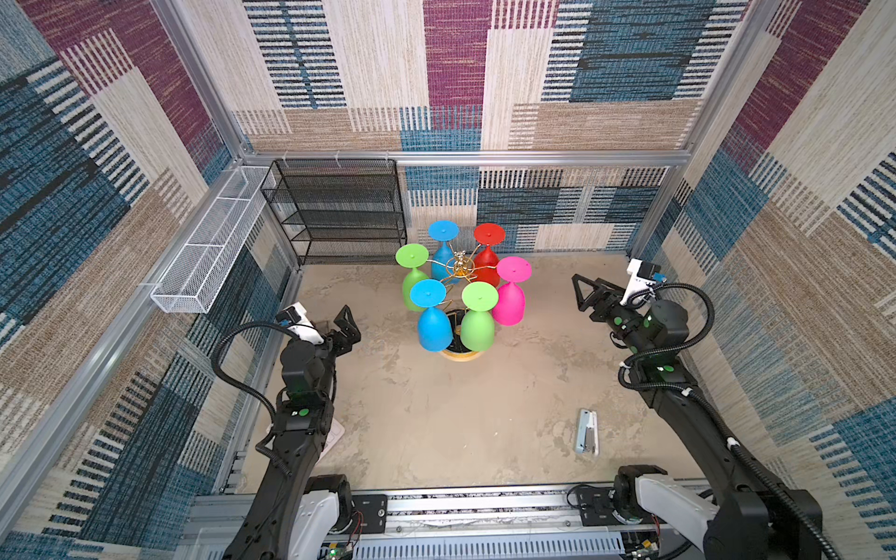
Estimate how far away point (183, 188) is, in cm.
75.5
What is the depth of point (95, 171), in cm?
56.7
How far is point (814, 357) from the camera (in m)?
0.65
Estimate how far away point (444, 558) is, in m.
0.71
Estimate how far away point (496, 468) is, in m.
0.81
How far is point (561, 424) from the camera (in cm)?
86.7
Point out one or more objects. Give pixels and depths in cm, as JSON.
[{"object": "black wire shelf", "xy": [332, 212], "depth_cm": 111.3}, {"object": "silver stapler", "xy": [587, 425], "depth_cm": 83.8}]
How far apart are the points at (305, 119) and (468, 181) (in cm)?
45.7
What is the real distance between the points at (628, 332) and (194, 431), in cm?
93.7
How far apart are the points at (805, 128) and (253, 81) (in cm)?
113.4
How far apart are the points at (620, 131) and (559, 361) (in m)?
0.63
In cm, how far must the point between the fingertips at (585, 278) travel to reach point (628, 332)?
15.3
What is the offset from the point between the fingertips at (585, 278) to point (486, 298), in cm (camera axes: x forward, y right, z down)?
-3.7, -21.7, 4.3
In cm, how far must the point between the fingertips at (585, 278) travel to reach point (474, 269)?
24.1
